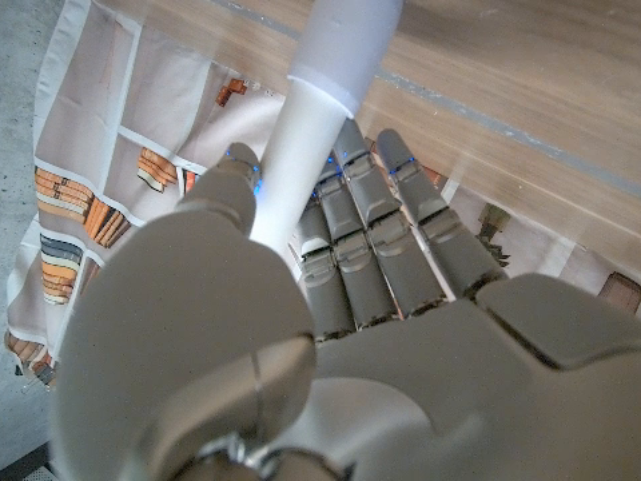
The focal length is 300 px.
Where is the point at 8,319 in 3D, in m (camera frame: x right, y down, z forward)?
(-0.822, 0.195, 0.836)

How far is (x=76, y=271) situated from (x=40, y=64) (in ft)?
1.493

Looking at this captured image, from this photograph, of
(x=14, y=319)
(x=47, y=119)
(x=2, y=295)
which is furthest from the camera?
(x=2, y=295)

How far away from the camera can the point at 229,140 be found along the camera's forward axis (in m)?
0.592

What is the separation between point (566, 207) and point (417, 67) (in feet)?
0.757

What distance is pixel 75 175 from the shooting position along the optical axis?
0.738 metres

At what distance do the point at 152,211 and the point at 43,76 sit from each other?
0.355 metres

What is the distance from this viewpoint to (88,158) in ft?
2.400

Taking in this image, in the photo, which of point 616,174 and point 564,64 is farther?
point 616,174

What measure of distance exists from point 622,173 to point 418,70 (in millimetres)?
145

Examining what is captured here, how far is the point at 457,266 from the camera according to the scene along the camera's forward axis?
10.1cm

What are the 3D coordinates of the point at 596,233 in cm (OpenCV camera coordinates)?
(32.0, -0.8, 32.5)

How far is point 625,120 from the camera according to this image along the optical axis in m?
0.138

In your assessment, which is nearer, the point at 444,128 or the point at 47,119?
the point at 444,128

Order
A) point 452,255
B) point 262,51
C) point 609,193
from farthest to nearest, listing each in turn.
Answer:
1. point 262,51
2. point 609,193
3. point 452,255

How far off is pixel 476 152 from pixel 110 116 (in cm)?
76.2

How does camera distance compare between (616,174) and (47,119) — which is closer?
(616,174)

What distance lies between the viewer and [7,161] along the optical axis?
0.783 meters

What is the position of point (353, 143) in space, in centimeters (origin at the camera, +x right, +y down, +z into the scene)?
(1.5, -4.1, 13.6)

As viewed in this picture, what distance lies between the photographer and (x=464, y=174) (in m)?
0.392

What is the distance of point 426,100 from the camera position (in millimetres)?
238

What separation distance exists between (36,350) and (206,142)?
0.752 metres

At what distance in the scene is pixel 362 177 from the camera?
0.130 m
